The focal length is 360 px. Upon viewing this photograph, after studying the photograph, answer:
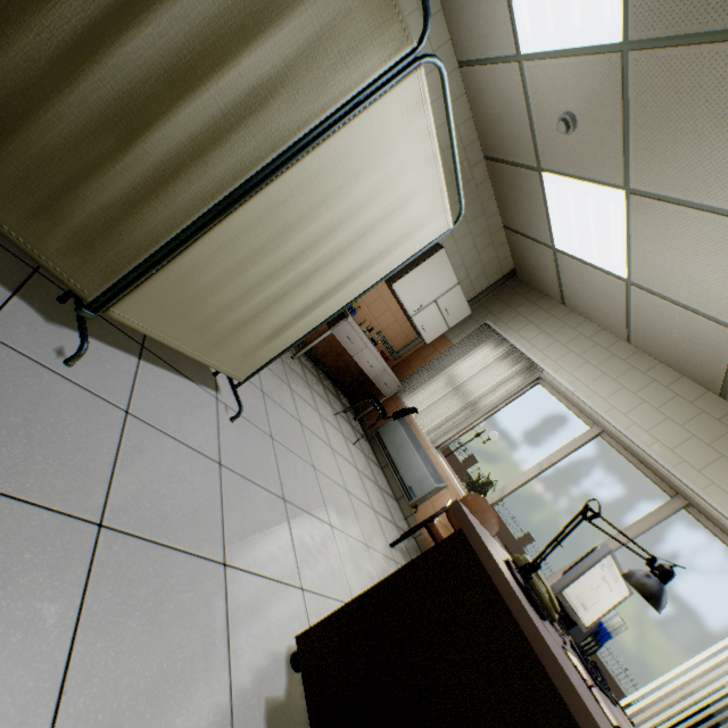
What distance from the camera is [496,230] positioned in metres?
5.11

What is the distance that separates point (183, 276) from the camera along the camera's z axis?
59.0 inches

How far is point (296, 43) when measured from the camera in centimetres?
120

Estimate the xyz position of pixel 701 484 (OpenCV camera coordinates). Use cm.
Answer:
(295, 105, 318)

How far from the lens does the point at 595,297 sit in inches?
166

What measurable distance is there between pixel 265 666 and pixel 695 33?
3.59 meters

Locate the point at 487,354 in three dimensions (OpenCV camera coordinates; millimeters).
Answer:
(1681, -132, 4957)

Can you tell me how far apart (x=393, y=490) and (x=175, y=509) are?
3.54m

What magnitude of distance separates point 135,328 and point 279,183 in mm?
862

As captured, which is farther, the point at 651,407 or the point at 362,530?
the point at 651,407

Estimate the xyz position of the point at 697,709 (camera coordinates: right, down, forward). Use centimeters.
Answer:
(235, 243, 257)

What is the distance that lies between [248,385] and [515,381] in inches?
132

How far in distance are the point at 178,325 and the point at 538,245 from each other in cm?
442

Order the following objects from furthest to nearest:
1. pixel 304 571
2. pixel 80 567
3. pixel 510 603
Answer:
pixel 304 571
pixel 510 603
pixel 80 567

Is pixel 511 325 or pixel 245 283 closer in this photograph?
pixel 245 283

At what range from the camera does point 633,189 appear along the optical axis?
9.49ft

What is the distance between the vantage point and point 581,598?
183cm

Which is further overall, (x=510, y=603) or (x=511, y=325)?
(x=511, y=325)

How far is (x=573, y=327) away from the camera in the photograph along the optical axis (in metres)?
4.73

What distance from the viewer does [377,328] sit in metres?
5.38

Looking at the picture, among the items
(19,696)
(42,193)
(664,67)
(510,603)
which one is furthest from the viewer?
(664,67)

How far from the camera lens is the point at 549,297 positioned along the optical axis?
5.20 m

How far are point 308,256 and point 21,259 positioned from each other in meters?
1.15
